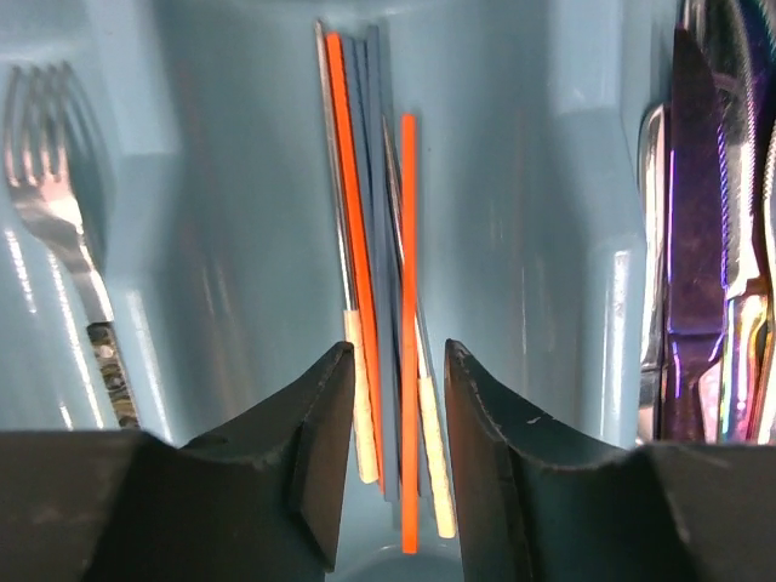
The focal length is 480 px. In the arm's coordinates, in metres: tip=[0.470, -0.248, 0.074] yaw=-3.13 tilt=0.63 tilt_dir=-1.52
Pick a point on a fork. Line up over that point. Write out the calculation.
Fork: at (36, 166)
Spot straight below the gripper: (401, 315)
Gap right in the picture ≈ -0.139 m
Gap up in the picture ≈ 0.060 m
Picture right, in the arm's axes = (cos(yaw), sin(yaw)) = (cos(-3.13), sin(-3.13)) = (-1.000, -0.012)
Picture up, in the arm's axes = (-sin(yaw), cos(yaw)) = (0.012, -1.000)
Move = gap right × picture right + gap up × picture up = -0.139 × (-1.000, -0.012) + 0.060 × (0.012, -1.000) = (0.140, -0.058) m
Target = tip + move = (0.470, -0.248) + (0.140, -0.058) = (0.610, -0.306) m
Length of the move = √(0.140² + (-0.058)²) = 0.152 m
Lined up before the move (within 0.02 m)? 0.152 ≥ 0.02, so no
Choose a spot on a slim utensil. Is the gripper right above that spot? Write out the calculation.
Slim utensil: at (694, 255)
Spot straight below the gripper: (401, 315)
Gap right in the picture ≈ 0.107 m
Gap up in the picture ≈ 0.025 m
Picture right, in the arm's axes = (cos(yaw), sin(yaw)) = (cos(-3.13), sin(-3.13)) = (-1.000, -0.012)
Picture up, in the arm's axes = (-sin(yaw), cos(yaw)) = (0.012, -1.000)
Move = gap right × picture right + gap up × picture up = 0.107 × (-1.000, -0.012) + 0.025 × (0.012, -1.000) = (-0.107, -0.026) m
Target = tip + move = (0.470, -0.248) + (-0.107, -0.026) = (0.363, -0.274) m
Length of the move = √((-0.107)² + (-0.026)²) = 0.110 m
Lined up (within 0.02 m)? 0.110 ≥ 0.02, so no
